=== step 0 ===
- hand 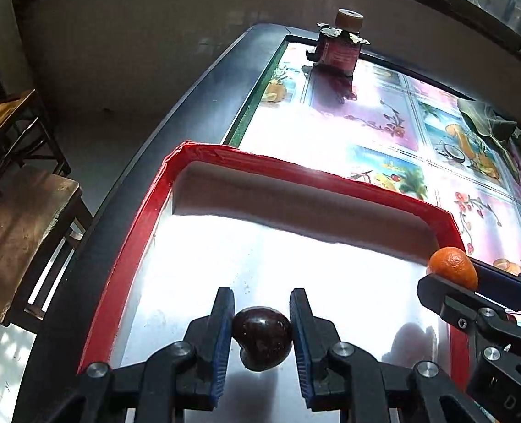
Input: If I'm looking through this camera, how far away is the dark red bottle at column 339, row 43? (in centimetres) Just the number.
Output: 29.9
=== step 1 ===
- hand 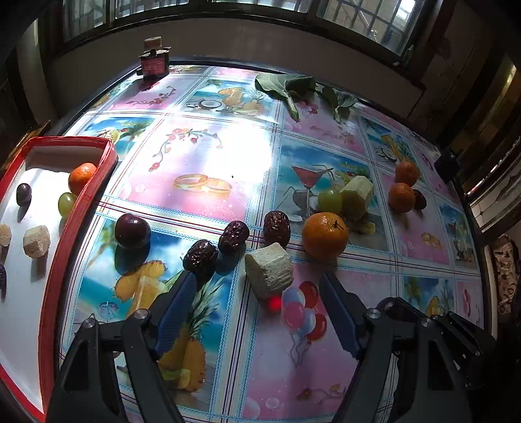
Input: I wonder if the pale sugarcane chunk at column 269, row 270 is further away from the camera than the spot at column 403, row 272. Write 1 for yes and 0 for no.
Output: 0
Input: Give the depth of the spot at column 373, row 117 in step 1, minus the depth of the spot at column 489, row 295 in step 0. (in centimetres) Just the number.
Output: 20.6
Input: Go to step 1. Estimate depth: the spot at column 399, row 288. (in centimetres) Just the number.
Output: 15.5
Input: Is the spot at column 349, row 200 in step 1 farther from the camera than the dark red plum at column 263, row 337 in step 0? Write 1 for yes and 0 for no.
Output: 1
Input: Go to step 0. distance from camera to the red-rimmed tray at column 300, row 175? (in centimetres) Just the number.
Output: 17.9
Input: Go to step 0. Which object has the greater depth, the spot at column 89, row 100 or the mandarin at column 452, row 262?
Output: spot at column 89, row 100
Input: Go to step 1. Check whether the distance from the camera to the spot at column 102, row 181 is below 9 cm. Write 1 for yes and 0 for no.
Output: 0
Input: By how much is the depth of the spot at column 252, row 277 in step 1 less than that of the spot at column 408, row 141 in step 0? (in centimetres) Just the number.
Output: 14.1
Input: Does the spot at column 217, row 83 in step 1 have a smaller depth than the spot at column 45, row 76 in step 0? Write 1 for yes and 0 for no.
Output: 1
